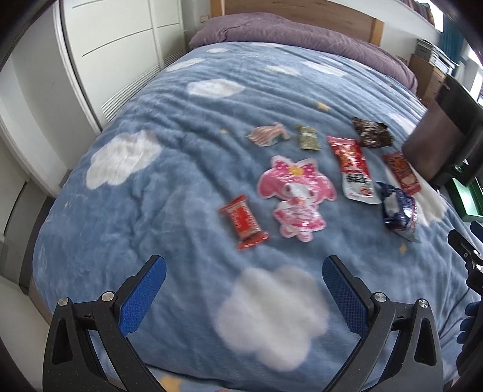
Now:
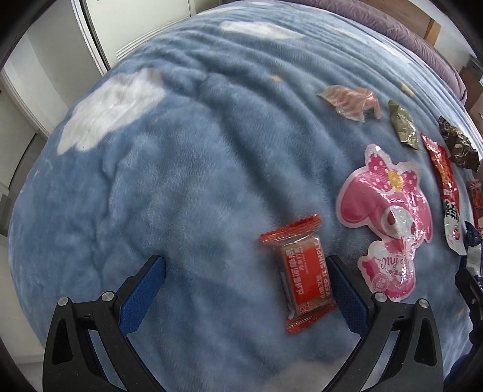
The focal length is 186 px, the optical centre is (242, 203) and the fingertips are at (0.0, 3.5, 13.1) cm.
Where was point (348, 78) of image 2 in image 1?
[269, 117]
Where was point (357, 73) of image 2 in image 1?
[278, 110]
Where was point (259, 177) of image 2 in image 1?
[217, 184]
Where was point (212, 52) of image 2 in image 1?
[185, 117]
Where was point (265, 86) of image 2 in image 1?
[217, 137]
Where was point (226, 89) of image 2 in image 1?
[197, 143]
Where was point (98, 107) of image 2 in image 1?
[116, 157]
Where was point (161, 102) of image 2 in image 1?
[161, 153]
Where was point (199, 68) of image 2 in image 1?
[178, 128]
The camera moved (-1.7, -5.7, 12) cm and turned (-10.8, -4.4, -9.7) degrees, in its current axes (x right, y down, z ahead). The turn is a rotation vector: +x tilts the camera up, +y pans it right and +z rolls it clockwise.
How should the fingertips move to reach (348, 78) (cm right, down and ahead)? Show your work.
Match in image 1: (269, 117)
Lens distortion: too large to triangulate
Depth by eye ≈ 14.8 cm
Right of the camera ≈ 11.9 cm
Down from the camera ≈ -14.1 cm
Offset = (right, down, depth) − fingertips = (11.9, -14.1, 14.8) − (0.0, 3.5, 13.1) = (11.9, -17.6, 1.7) cm
Would the fingertips close on that exact spot? no
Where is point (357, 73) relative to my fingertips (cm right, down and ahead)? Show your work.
Match in image 1: (278, 110)
Lens distortion: too large to triangulate
Depth by eye ≈ 15.6 cm
Right of the camera ≈ 14.5 cm
Down from the camera ≈ -16.3 cm
Offset = (right, down, depth) − fingertips = (14.5, -16.3, 15.6) − (0.0, 3.5, 13.1) = (14.5, -19.8, 2.5) cm
Would the fingertips close on that exact spot? no
